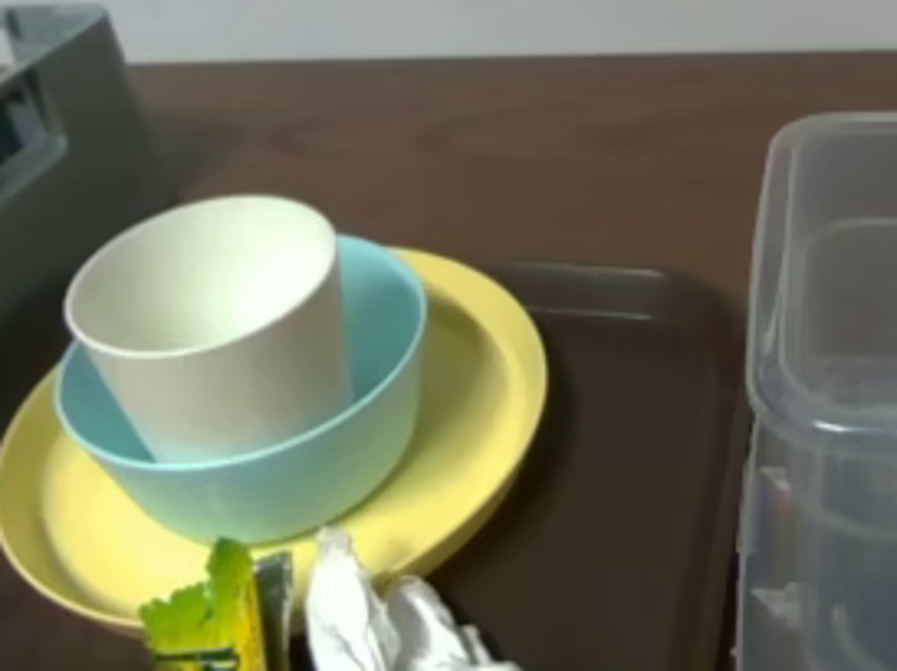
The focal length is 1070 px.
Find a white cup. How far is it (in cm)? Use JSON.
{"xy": [205, 314], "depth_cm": 32.1}
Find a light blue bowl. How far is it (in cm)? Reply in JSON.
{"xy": [264, 495], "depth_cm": 30.4}
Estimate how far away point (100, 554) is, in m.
0.328
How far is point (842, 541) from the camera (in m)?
0.228
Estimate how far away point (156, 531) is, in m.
0.333
